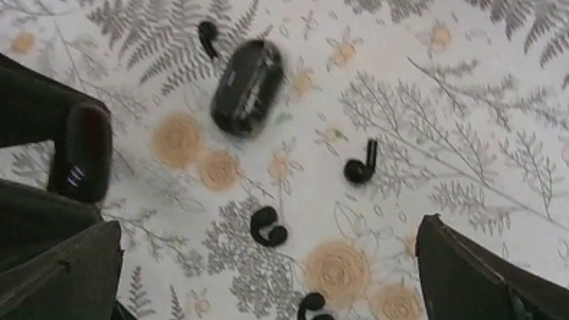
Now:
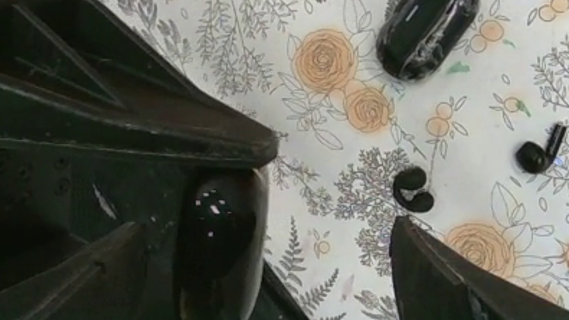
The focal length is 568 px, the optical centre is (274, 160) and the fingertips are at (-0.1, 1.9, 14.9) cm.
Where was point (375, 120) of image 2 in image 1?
[226, 177]
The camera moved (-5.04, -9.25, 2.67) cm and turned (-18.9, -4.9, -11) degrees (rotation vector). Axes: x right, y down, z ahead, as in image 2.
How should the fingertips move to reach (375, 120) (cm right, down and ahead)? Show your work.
In image 1: (226, 177)
Lens distortion: small
With the camera's turn undone = (226, 177) rotated by (18.9, 4.9, 11) degrees = (290, -20)
Parallax in y = -20 − 120 = -140 px
Pixels from centre = -20 − 160 = -180 px
Depth = (focal length × move down − pixels from centre × move ahead) / parallax = (568 × (-9.25) − (-180) × 2.67) / (-140) = (-5254 − (-480.6)) / (-140) = -4773.4 / (-140) = 34.1 cm
Right of the camera = (x − centre x) × depth / focal length = (375 − 274) × 34.1 / 568 = 6.1 cm
Down from the camera = (y − centre y) × depth / focal length = (120 − 160) × 34.1 / 568 = -2.4 cm
Offset = (right, down, depth) − fingertips = (6.1, -2.4, 34.1) − (-0.1, 1.9, 14.9) = (6.2, -4.3, 19.2) cm
Would closing now pinch that exact spot? no
